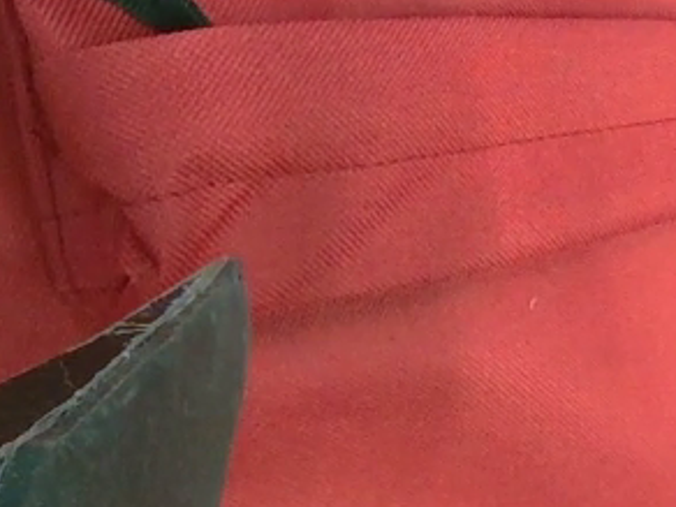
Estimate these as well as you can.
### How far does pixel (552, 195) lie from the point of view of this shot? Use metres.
0.219

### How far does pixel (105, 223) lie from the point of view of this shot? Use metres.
0.171

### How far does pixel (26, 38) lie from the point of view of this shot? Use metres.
0.162

